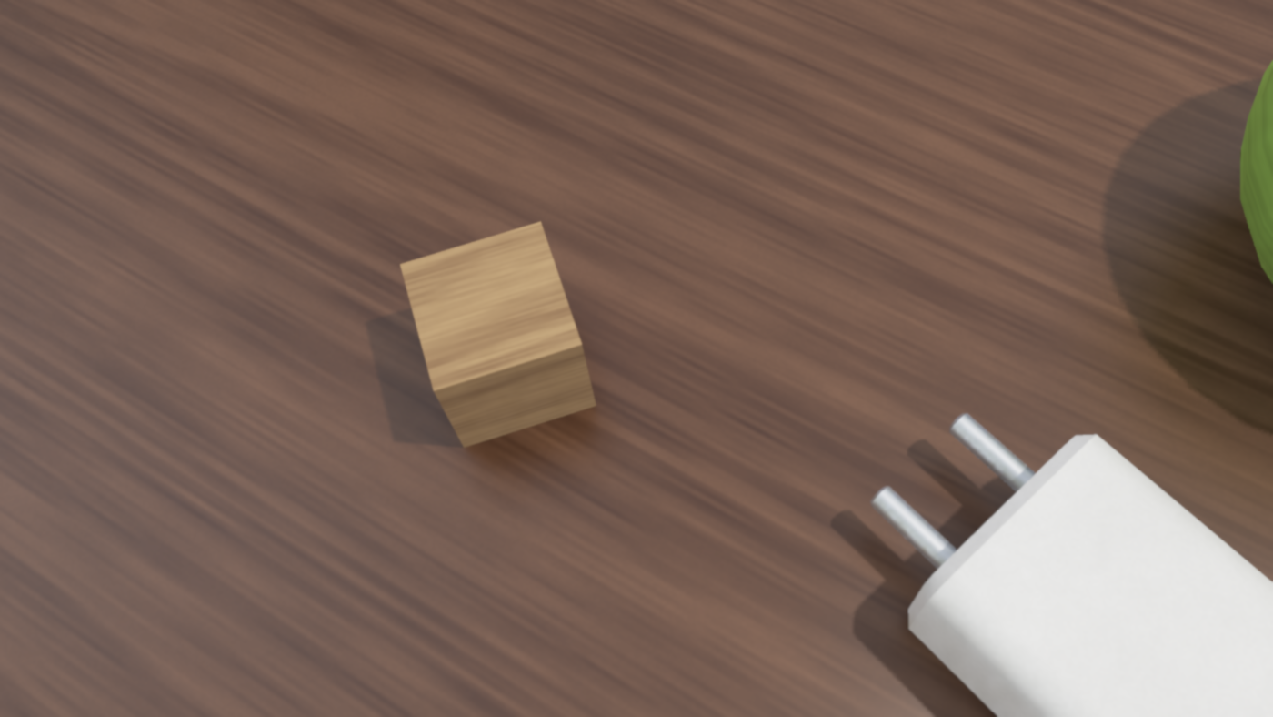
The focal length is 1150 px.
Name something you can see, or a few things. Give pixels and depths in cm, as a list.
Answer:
- plug [1090,595]: 16.7 cm

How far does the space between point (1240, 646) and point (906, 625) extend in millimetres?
50

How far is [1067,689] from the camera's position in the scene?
0.530 ft

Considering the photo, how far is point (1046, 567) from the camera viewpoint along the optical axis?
0.555ft

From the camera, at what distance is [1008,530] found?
17.2 centimetres

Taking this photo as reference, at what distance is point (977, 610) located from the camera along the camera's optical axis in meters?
0.167

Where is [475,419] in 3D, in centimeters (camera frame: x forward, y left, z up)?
(20.2, 2.8, -1.1)

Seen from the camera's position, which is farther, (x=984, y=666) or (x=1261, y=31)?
(x=1261, y=31)

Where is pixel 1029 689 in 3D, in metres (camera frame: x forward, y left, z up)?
(0.164, -0.056, -0.047)

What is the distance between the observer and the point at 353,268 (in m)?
0.229

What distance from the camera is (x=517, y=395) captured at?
0.653ft

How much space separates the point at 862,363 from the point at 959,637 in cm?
5.9

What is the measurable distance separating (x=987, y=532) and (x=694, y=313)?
72mm

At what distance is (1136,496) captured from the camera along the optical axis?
0.173m

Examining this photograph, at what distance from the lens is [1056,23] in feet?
0.804

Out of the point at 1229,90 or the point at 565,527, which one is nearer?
the point at 565,527

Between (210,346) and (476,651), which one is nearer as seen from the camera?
(476,651)
